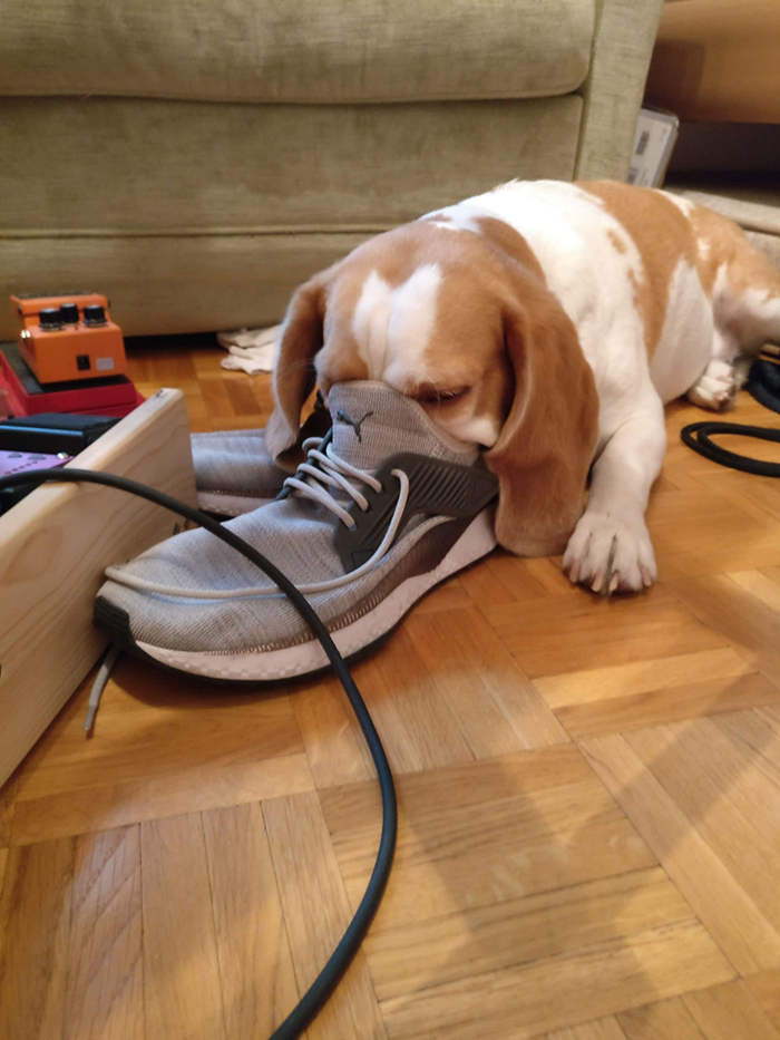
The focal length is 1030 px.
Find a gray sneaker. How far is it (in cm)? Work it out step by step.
Pixel: (322, 543)
Edges: (132, 650), (479, 456)
Size in the image = √((479 - 132)² + (650 - 456)²) = 398 px
Physical size ≈ 25.0 cm
Distance from the camera = focal length × physical size / size in the image = 1030 × 25.0 / 398 = 64.7 cm
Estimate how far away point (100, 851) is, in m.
0.507
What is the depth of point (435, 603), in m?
0.692
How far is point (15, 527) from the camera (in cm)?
52.8
